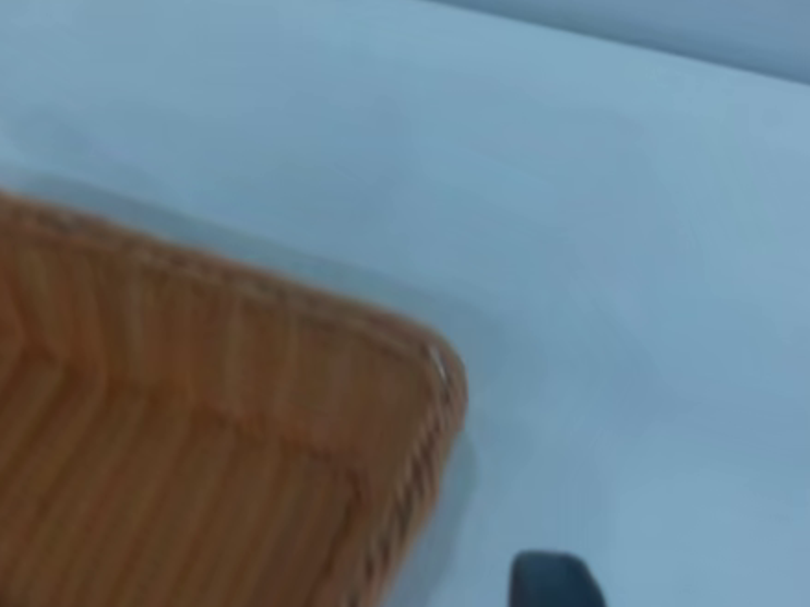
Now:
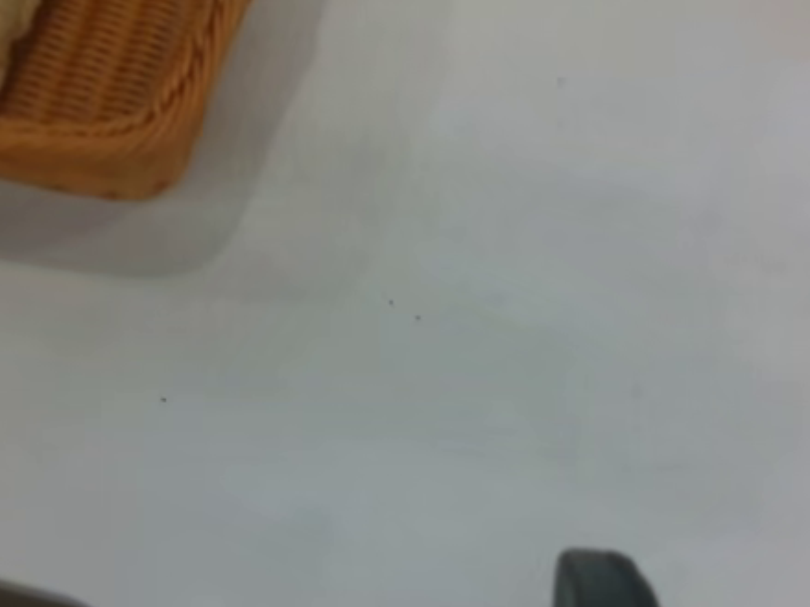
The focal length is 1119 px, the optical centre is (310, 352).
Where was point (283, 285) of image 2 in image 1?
out of view
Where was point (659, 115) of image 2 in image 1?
out of view
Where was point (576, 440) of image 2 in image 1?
out of view
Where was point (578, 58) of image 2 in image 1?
out of view
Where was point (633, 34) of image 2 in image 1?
out of view
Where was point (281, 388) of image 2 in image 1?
out of view
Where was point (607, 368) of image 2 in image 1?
out of view
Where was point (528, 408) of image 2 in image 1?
out of view
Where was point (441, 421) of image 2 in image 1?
out of view
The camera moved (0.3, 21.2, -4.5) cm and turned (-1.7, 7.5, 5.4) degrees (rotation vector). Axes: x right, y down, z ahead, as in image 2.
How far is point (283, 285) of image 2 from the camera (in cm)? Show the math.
Match in image 1: out of view, so can't triangulate
Depth by eye ≈ 47.3 cm
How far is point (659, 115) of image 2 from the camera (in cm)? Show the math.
Match in image 1: out of view, so can't triangulate
Depth by eye ≈ 50.1 cm
